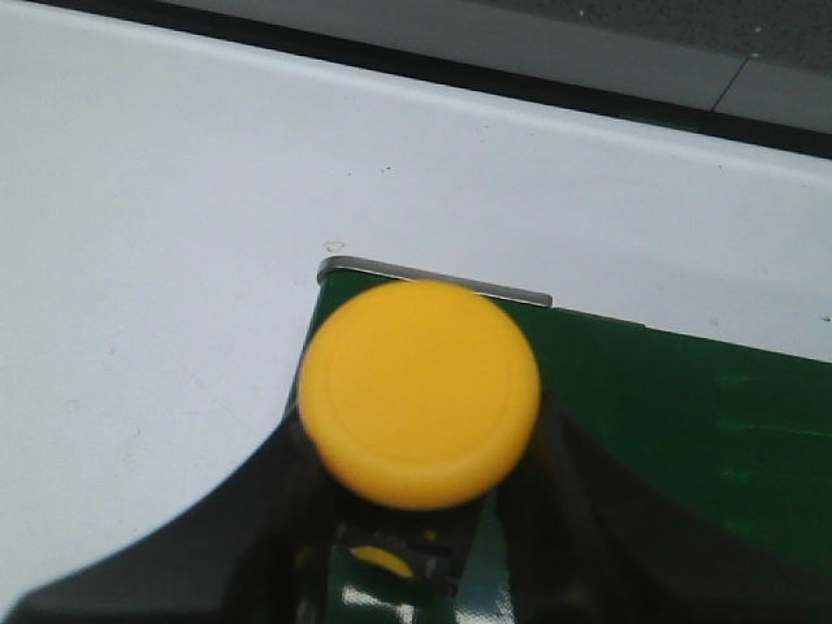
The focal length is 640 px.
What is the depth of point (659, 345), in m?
0.213
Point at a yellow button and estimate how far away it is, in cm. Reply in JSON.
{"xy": [420, 377], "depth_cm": 10.2}
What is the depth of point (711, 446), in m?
0.199
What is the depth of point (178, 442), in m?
0.253
